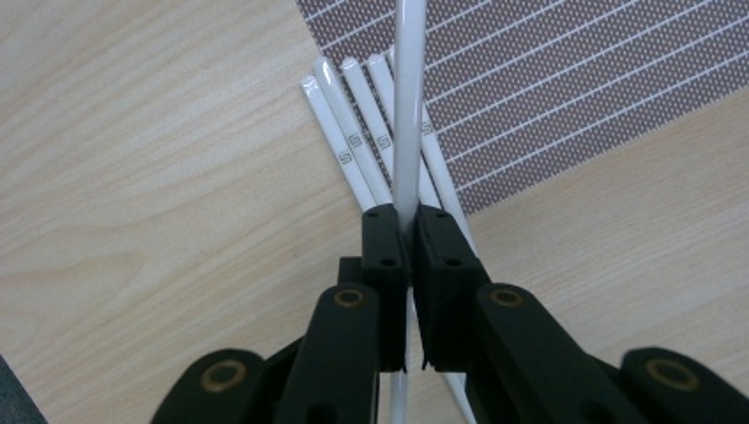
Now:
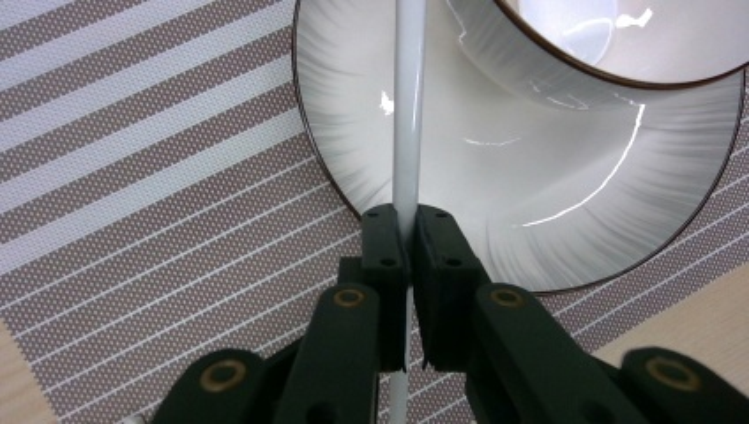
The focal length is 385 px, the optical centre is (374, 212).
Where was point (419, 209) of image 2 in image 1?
on the gripper
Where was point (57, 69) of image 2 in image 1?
out of view
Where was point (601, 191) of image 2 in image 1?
out of view
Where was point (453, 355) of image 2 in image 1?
on the gripper
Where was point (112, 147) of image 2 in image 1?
out of view
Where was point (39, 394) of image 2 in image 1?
[301, 23]
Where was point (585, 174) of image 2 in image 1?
out of view
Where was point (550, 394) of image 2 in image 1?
on the gripper
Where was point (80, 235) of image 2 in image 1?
out of view
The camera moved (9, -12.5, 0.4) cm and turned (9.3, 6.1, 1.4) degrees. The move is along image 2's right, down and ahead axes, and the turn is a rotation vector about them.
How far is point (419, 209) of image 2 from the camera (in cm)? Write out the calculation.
In image 1: it moves with the camera, so can't triangulate
Depth ≈ 10.1 cm
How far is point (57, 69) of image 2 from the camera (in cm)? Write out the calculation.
In image 1: out of view, so can't triangulate
Depth ≈ 15.9 cm
